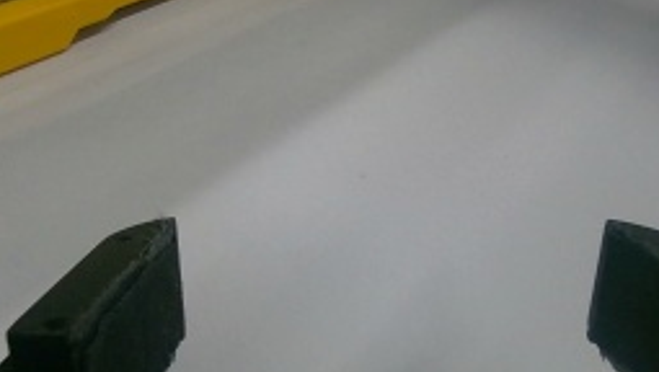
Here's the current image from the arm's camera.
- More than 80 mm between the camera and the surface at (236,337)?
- Yes.
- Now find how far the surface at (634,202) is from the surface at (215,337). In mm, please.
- About 199 mm.
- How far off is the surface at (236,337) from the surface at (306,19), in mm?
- About 205 mm.
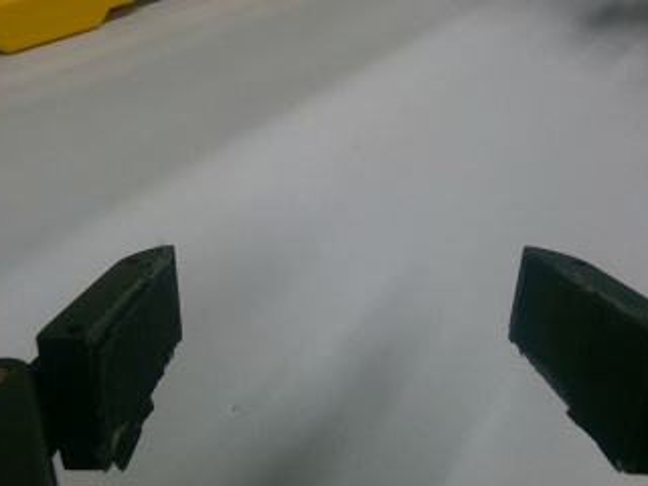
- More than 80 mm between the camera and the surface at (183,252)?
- Yes.
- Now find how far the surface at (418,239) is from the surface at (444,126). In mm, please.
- About 86 mm.
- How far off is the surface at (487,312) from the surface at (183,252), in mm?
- About 122 mm.
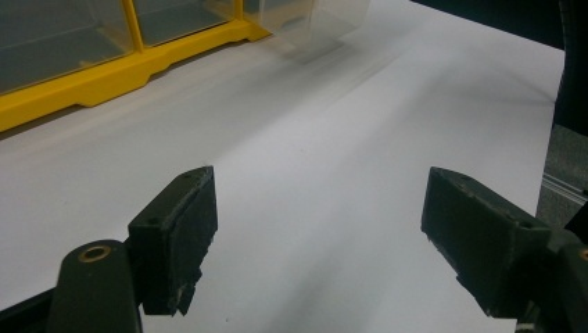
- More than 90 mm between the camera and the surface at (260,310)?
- Yes.
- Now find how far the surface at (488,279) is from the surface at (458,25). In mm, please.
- About 527 mm.
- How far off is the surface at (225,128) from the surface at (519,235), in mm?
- About 224 mm.
